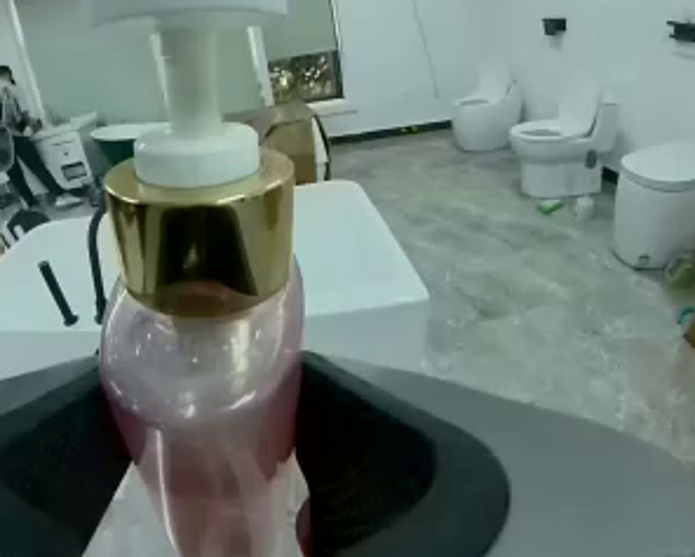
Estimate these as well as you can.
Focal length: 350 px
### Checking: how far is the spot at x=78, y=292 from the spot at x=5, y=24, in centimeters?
372.5cm

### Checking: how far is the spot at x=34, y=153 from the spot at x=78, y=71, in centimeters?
103.0cm

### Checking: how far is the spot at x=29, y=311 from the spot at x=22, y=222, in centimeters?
98.5cm

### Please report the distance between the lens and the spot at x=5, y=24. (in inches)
71.4in

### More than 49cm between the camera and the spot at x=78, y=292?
Yes

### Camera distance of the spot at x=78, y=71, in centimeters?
245.6cm

